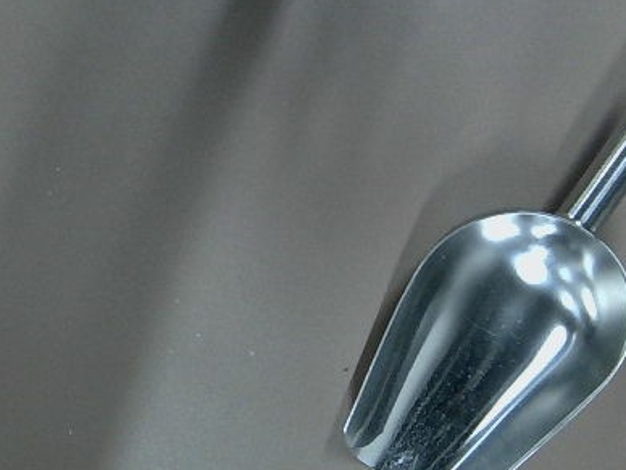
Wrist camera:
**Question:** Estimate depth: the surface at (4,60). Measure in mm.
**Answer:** 339

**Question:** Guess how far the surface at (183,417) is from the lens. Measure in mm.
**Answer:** 354

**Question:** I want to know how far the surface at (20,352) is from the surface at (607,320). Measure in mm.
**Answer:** 266

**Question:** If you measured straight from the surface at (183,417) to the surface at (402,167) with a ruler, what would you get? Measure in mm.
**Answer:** 158

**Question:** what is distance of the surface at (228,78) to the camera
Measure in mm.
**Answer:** 348

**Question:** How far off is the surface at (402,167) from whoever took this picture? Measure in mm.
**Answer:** 357

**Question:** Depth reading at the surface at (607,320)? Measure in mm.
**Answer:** 328

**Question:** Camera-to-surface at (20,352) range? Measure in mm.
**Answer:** 346

